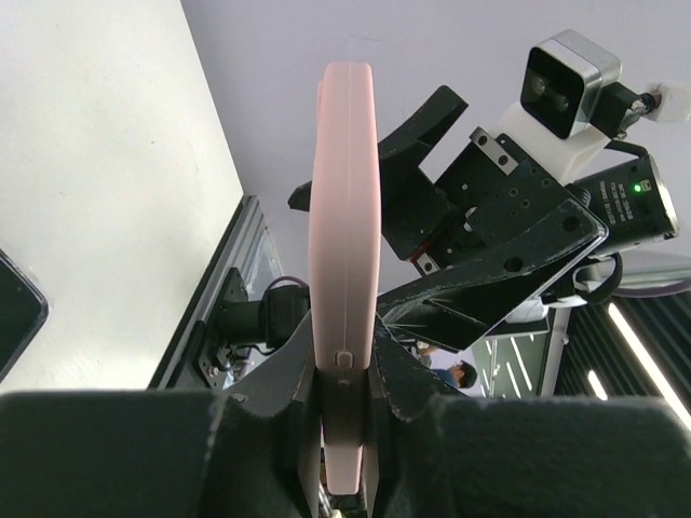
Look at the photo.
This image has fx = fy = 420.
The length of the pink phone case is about 0.118 meters.
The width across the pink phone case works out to 0.013 meters.
